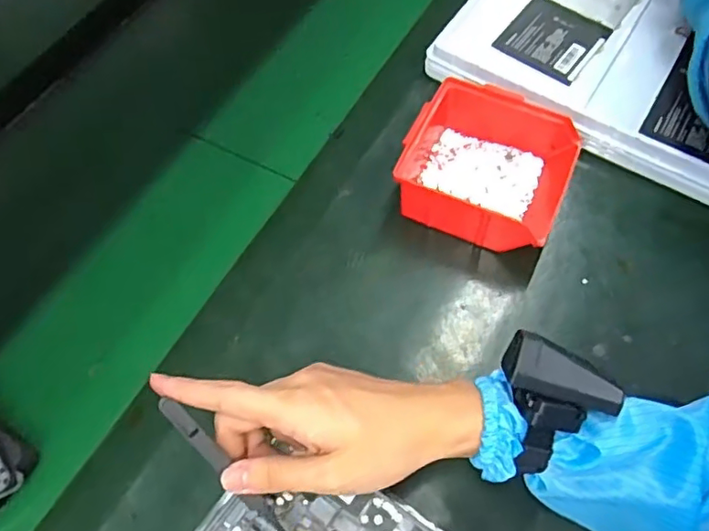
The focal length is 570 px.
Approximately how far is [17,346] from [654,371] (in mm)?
512

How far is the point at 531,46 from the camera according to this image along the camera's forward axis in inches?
22.69

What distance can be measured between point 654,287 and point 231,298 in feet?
1.17

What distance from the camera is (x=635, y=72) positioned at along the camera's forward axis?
55.2 cm

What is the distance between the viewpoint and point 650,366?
440 millimetres

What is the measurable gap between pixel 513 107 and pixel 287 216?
224mm

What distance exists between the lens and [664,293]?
18.22 inches

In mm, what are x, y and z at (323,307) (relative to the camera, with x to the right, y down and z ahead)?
(-24, 35, 483)

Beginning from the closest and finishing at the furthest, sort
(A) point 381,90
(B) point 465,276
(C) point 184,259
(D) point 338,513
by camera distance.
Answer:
(D) point 338,513 → (B) point 465,276 → (C) point 184,259 → (A) point 381,90

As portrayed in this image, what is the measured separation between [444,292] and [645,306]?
170mm

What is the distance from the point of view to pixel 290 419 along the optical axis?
0.32m

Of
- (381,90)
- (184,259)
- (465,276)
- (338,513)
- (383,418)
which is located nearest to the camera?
(383,418)

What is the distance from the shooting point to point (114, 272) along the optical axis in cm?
52.3

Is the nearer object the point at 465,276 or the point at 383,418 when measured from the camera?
the point at 383,418

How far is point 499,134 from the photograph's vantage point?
53.3 centimetres

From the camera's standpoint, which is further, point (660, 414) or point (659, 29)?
point (659, 29)

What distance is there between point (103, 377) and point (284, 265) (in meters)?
0.17

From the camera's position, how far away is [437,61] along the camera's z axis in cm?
57.4

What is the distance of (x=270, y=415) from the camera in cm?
31.6

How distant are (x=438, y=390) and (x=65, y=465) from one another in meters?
0.30

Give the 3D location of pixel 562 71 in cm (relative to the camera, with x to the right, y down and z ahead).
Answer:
(21.1, -19.6, 55.6)

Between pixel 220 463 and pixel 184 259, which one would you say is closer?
pixel 220 463

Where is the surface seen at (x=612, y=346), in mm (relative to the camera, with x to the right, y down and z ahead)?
(210, 66, 447)
